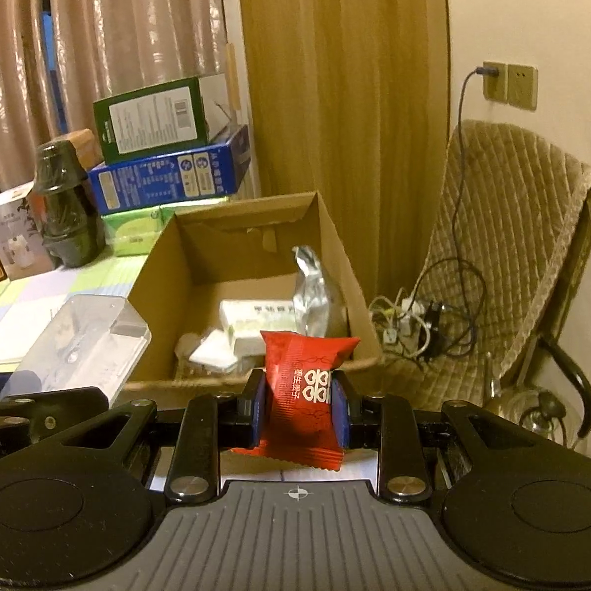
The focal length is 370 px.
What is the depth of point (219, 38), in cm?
121.3
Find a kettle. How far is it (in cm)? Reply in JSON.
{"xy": [535, 409], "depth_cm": 44.7}
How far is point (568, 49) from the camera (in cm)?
38.6
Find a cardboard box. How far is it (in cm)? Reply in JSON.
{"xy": [178, 114], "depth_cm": 53.0}
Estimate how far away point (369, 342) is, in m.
0.265
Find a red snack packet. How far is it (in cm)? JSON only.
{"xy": [299, 364], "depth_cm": 13.5}
